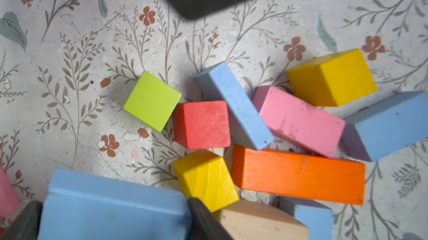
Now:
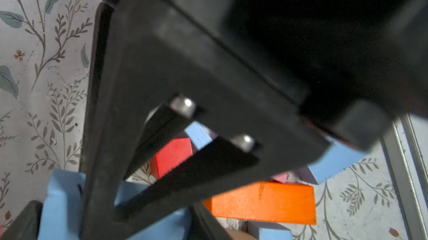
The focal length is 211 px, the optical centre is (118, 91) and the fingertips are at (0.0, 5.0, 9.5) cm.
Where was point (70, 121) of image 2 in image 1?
[85, 78]
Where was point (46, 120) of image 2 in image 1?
[58, 76]
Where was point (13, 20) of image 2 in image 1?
out of view
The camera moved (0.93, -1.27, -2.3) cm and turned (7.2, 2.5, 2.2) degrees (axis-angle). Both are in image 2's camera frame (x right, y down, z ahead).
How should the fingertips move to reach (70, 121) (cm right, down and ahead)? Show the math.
Same point in image 1: (85, 78)
Lens distortion: small, but non-square pixels can throw off triangulation
Depth by eye ≈ 18.7 cm
Right of the camera ≈ -4.3 cm
Down from the camera ≈ 2.5 cm
From the fingertips = (right, down, depth) - fingertips = (-4.3, 2.5, 18.7) - (0.0, 5.0, 9.5) = (-4.3, -2.5, 9.2) cm
Would the fingertips close on that exact spot? no
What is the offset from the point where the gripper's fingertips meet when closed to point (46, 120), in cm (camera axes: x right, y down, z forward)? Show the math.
Same point in image 1: (58, 76)
Lens distortion: small, but non-square pixels can throw off triangulation
Depth by eye ≈ 18.7 cm
Right of the camera ≈ -6.4 cm
Down from the camera ≈ 2.4 cm
From the fingertips = (right, down, depth) - fingertips = (-6.4, 2.4, 18.7) - (0.0, 5.0, 9.5) = (-6.4, -2.6, 9.2) cm
Would the fingertips close on that exact spot? no
